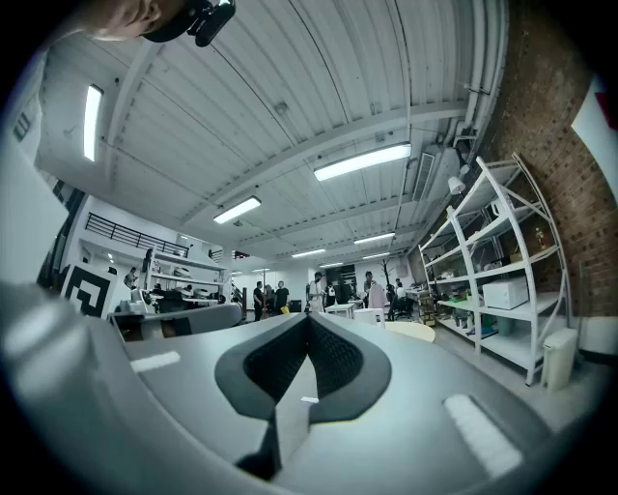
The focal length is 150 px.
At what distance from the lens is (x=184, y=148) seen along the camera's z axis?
147.8cm

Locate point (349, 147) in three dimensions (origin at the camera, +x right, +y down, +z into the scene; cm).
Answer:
(56.3, -136.2, 181.6)

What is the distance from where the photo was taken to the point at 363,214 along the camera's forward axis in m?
3.198

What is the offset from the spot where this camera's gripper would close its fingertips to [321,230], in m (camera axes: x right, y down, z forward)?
(0.371, -0.460, 4.348)

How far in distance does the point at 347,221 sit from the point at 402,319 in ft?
11.794

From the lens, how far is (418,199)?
8.399 feet

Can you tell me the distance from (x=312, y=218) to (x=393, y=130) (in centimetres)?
257.1

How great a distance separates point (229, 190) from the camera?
7.201 feet

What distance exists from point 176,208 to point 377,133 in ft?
13.763

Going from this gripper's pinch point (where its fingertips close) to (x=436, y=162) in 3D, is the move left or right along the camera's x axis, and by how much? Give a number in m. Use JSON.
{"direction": "right", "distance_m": 1.971}

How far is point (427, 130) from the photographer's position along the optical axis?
139.9 cm

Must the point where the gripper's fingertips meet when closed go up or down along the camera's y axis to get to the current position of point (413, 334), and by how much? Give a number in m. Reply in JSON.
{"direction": "down", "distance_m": 0.654}

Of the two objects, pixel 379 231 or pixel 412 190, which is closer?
pixel 412 190

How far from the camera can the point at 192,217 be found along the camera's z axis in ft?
9.058

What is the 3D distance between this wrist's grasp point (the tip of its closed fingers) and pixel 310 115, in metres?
2.006

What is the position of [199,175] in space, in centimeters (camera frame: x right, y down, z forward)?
(-184.6, -115.0, 199.5)

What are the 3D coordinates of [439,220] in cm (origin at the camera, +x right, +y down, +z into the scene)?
(350.6, -61.5, 314.2)

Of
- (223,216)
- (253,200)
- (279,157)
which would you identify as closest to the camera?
(279,157)

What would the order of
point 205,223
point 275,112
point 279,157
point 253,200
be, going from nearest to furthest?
1. point 275,112
2. point 279,157
3. point 253,200
4. point 205,223

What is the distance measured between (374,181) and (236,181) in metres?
2.446

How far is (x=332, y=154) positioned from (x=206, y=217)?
127.14 inches

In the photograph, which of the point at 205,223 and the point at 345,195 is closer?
the point at 345,195

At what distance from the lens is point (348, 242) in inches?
203.86

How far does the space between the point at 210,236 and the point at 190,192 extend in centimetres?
200.8

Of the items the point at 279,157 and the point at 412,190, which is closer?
the point at 279,157

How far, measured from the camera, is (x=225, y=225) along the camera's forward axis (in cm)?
371.6

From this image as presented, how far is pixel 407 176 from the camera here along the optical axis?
7.663ft
